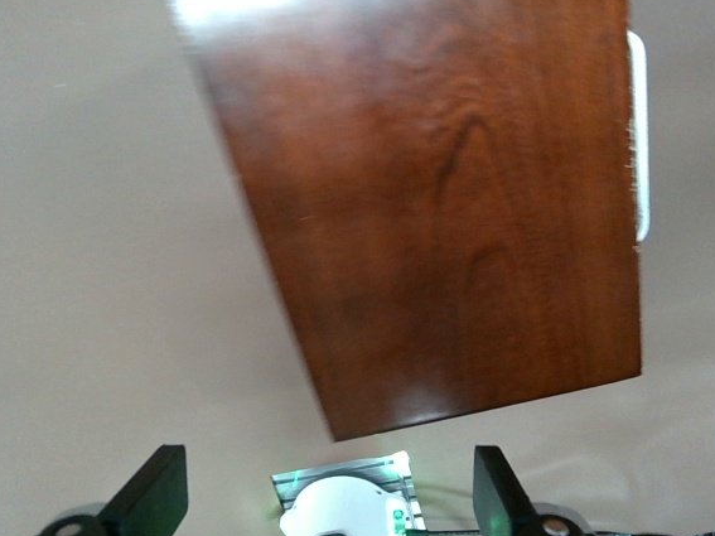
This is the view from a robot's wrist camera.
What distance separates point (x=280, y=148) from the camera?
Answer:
It's roughly 31.1 centimetres from the lens.
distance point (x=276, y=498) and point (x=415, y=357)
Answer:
Straight line: 46.2 centimetres.
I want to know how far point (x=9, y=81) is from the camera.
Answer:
48.8 centimetres, roughly.
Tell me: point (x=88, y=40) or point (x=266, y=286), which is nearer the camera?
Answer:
I'd say point (x=88, y=40).
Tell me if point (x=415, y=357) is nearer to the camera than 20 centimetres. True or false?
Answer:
false
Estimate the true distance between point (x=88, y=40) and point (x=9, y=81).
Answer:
That's roughly 9.4 centimetres.
